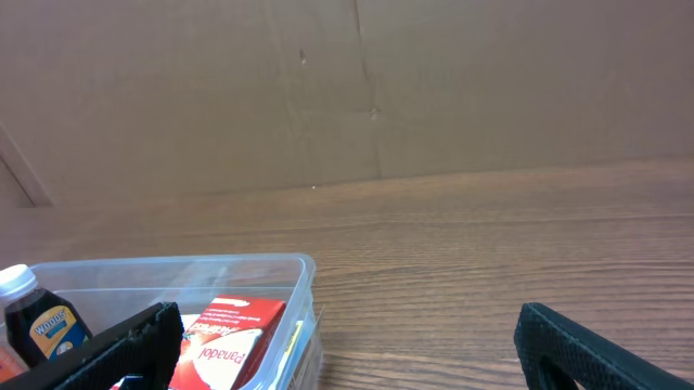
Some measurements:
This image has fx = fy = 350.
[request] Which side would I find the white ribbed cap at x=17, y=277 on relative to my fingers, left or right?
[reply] Left.
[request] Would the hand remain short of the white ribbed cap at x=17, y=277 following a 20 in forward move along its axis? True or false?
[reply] False.
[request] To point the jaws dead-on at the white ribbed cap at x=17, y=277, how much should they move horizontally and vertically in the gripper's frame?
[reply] 11.7 in to the left and 5.1 in down.
